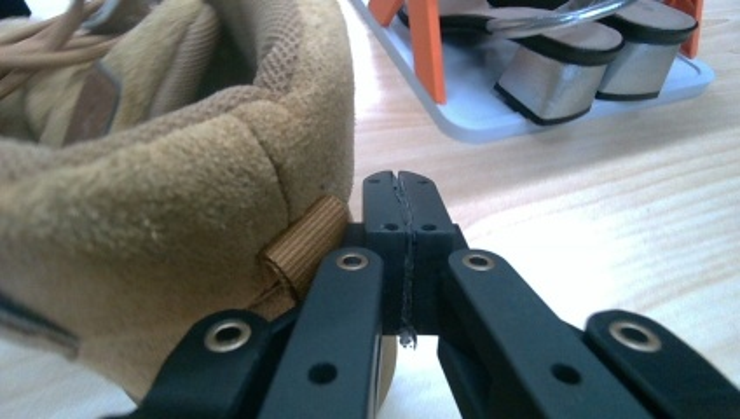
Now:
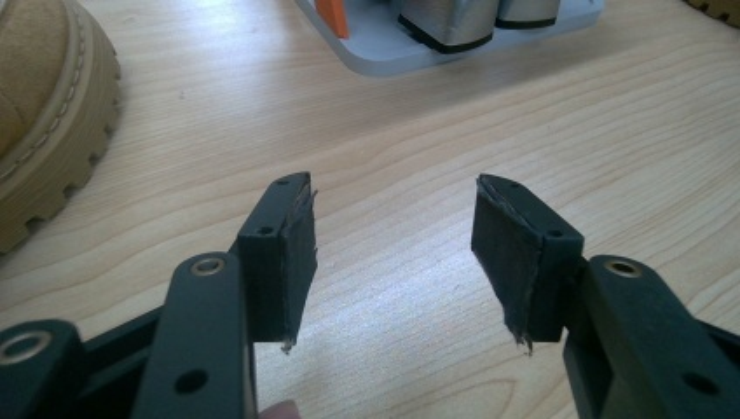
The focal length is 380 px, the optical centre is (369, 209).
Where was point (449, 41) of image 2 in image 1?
[546, 114]
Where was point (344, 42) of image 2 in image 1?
[441, 108]
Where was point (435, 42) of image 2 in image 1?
[531, 114]
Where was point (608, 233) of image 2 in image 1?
[717, 335]
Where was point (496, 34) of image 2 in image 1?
[594, 105]
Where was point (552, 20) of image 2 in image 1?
[655, 93]
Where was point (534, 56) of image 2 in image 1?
[633, 129]
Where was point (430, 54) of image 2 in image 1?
[524, 124]
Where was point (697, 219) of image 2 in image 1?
out of view
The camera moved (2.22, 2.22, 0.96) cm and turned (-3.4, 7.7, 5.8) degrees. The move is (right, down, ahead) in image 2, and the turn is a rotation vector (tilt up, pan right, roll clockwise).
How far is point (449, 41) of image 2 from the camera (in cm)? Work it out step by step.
Match in image 1: (546, 114)
Lens distortion: small
With the camera's turn undone = (546, 114) rotated by (3.4, -7.7, -5.8) degrees = (479, 81)
Shift in y = 81 − 41 = 40 px
Pixels from centre = 81 − 209 = -128 px
Depth = (focal length × move down − pixels from centre × move ahead) ÷ shift = (380 × 2.22 − (-128) × 0.96) ÷ 40 = (843.6 − (-122.88)) ÷ 40 = 966.48 ÷ 40 = 24.2 cm
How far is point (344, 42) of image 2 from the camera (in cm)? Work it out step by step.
Match in image 1: (441, 108)
Lens distortion: small
With the camera's turn undone = (441, 108) rotated by (3.4, -7.7, -5.8) degrees = (378, 81)
Shift in y = 81 − 42 = 39 px
Pixels from centre = 81 − 209 = -128 px
Depth = (focal length × move down − pixels from centre × move ahead) ÷ shift = (380 × 2.22 − (-128) × 0.96) ÷ 39 = (843.6 − (-122.88)) ÷ 39 = 966.48 ÷ 39 = 24.8 cm
